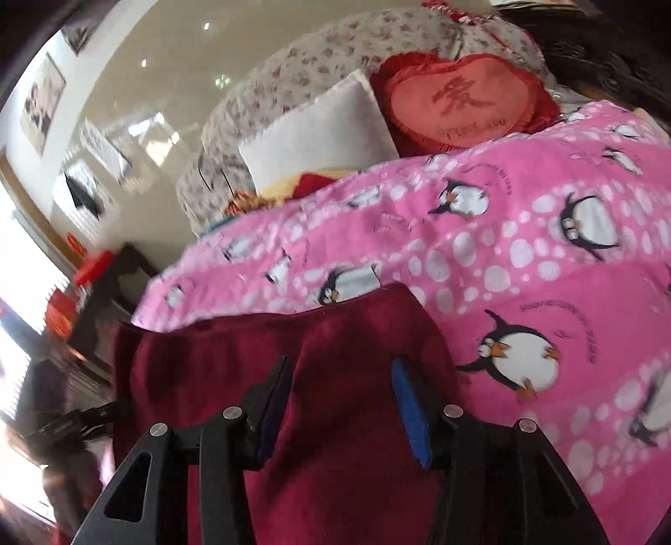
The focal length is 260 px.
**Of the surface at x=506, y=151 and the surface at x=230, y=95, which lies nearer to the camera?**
the surface at x=506, y=151

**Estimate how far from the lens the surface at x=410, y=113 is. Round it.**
45 cm

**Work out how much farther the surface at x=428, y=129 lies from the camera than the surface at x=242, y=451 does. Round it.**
38 cm

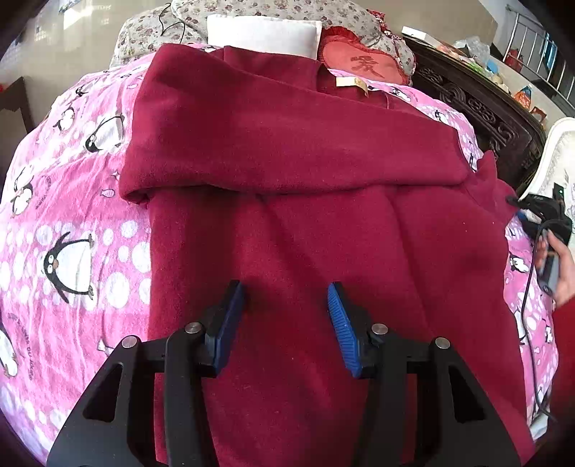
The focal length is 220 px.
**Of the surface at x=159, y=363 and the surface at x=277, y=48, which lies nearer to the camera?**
the surface at x=159, y=363

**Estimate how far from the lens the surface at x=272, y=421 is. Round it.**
8 cm

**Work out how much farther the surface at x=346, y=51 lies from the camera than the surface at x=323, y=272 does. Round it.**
47 cm

